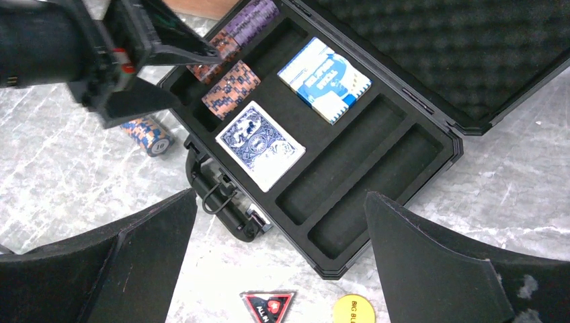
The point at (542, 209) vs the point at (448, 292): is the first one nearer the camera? no
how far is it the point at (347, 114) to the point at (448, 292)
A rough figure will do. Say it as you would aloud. eleven inches
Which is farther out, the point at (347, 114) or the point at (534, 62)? the point at (347, 114)
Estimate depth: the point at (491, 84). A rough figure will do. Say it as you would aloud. eleven inches
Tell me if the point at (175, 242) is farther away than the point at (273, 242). no
